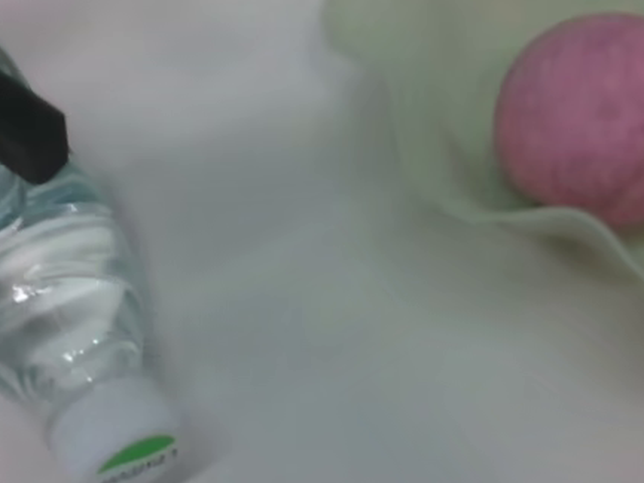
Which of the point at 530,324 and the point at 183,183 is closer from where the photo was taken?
the point at 530,324

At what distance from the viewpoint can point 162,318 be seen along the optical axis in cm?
28.6

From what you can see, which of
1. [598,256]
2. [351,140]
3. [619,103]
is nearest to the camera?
[619,103]

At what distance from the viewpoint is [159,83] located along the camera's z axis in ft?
1.12

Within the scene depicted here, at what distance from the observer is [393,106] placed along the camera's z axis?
11.12 inches

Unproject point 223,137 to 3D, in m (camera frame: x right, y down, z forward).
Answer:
(-0.035, -0.037, 0.325)

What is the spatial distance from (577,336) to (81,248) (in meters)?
0.15

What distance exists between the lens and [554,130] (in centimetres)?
25.9

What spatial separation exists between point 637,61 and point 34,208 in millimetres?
172

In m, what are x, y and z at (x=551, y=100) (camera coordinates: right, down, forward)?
(0.066, -0.040, 0.260)

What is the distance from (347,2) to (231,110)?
6.1cm

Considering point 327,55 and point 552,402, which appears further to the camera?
point 327,55

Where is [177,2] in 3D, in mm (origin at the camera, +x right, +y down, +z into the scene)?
(-57, -95, 367)

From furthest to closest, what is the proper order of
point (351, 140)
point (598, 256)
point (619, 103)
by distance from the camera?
point (351, 140) > point (598, 256) > point (619, 103)

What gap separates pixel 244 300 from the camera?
28.7cm

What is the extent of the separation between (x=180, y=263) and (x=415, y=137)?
8.7 cm

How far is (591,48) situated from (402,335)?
0.10 m

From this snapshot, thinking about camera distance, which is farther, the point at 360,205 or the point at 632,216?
the point at 360,205

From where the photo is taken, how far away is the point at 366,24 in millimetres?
300

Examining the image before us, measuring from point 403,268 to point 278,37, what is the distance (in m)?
0.12

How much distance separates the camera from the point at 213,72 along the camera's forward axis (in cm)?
34.4

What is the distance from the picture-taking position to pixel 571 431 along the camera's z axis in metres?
0.26

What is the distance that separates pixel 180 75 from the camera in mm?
344
